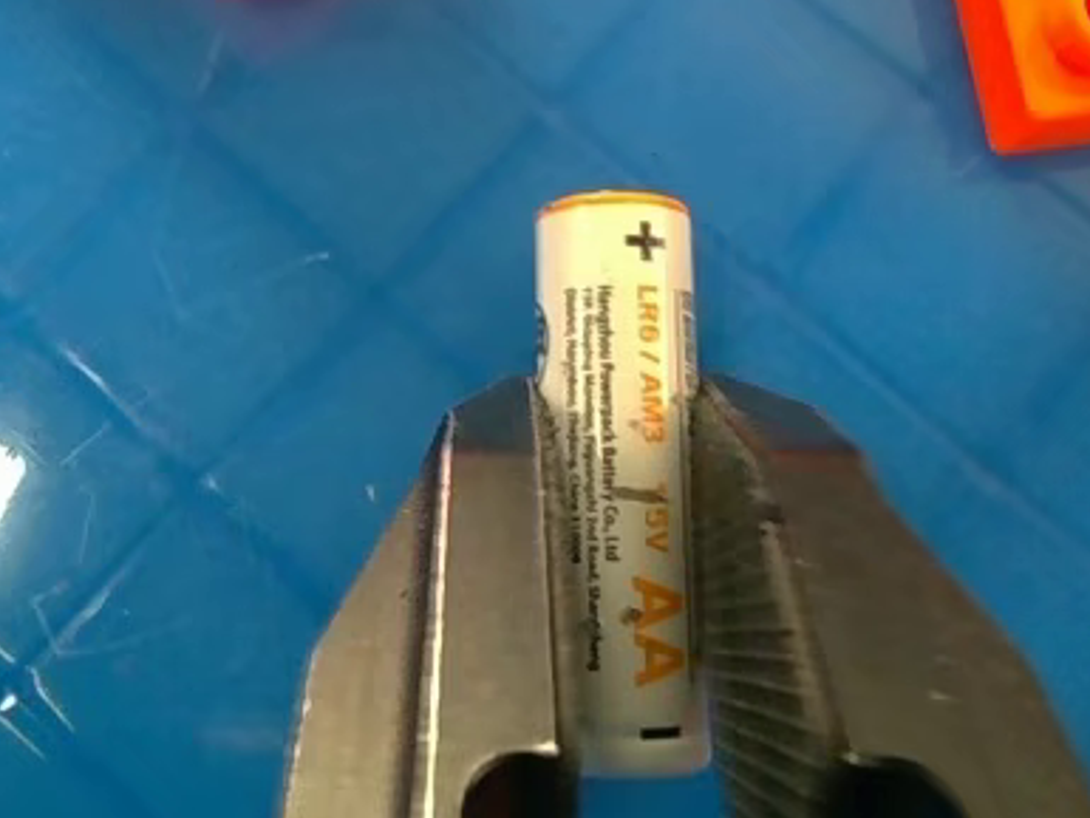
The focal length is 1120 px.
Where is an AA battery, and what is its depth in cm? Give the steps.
Pixel: (615, 462)
Endpoints: (612, 190), (631, 773)
Apparent size = √((631 − 612)² + (773 − 190)²) = 583 px
True size ≈ 4.8 cm
Distance = focal length × true size ÷ apparent size = 1120 × 4.8 ÷ 583 = 9.2 cm
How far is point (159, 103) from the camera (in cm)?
12.1
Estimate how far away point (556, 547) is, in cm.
7.4
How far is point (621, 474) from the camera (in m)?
0.09
